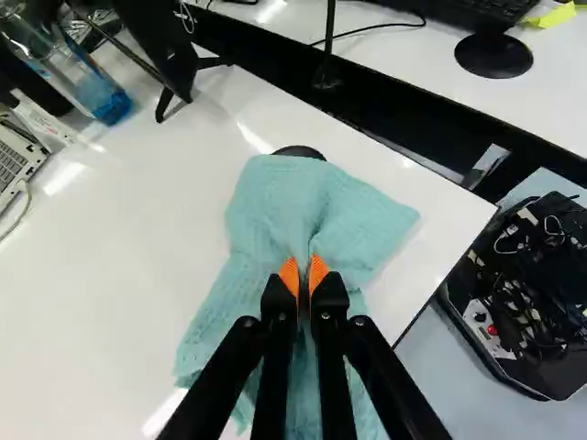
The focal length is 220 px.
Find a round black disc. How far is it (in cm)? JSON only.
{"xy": [490, 55], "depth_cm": 26.3}
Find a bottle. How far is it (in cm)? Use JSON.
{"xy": [74, 82], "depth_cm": 29.0}
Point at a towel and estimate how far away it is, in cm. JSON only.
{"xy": [298, 208], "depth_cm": 22.4}
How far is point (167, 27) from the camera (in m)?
0.234
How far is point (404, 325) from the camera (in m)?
0.183
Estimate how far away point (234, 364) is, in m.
0.102
